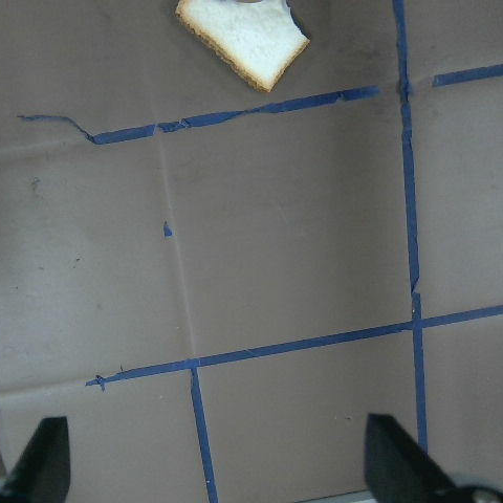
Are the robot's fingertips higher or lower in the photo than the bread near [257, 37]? lower
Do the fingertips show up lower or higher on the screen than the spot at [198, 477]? higher
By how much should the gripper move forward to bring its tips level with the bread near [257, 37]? 29.1 centimeters
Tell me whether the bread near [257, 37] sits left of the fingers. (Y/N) N
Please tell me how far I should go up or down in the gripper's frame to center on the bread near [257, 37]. 21.4 centimeters up
